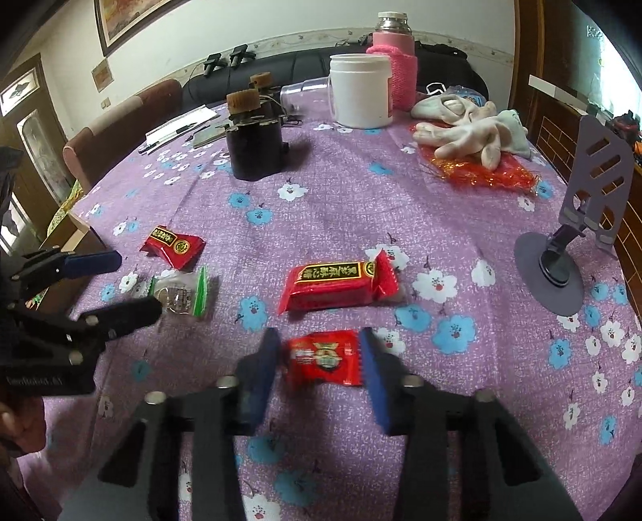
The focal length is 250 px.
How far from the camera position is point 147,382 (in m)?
0.120

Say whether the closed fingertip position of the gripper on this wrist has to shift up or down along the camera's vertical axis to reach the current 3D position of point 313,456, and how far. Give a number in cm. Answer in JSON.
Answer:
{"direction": "down", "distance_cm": 5.2}

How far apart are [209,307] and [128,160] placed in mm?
551

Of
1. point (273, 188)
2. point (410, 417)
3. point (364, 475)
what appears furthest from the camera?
point (273, 188)

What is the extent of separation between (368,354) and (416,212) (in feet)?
0.349

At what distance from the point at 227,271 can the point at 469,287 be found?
160 millimetres

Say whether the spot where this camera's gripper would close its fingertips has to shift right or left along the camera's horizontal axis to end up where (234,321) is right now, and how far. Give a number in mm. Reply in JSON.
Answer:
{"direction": "left", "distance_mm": 53}

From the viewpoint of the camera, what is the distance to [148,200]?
254 millimetres

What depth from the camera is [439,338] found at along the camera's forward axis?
0.121m

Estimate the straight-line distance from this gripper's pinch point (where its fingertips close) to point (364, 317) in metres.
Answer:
0.027

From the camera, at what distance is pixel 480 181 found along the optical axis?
180mm

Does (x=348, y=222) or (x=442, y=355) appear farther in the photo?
(x=348, y=222)

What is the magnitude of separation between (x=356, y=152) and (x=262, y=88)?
0.785 ft

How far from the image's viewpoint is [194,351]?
0.133 meters

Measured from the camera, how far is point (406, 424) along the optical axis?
61 millimetres

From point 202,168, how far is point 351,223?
212mm

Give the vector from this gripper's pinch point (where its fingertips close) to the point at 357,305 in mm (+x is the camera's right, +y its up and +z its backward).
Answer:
(21, 16, -11)

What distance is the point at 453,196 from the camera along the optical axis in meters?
0.182

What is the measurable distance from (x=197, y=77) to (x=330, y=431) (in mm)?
1843

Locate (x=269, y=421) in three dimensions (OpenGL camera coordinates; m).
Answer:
(-0.025, -0.076, -0.105)

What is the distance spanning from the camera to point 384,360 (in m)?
0.093

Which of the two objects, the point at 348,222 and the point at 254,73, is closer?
the point at 348,222

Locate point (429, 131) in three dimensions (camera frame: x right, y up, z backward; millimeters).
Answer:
(126, 159, -230)

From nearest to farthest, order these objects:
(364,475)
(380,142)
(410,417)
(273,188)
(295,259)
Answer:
(410,417) < (364,475) < (295,259) < (273,188) < (380,142)

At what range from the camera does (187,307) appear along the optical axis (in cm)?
14.3

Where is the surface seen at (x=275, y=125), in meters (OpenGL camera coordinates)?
(-0.042, 0.139, -0.206)
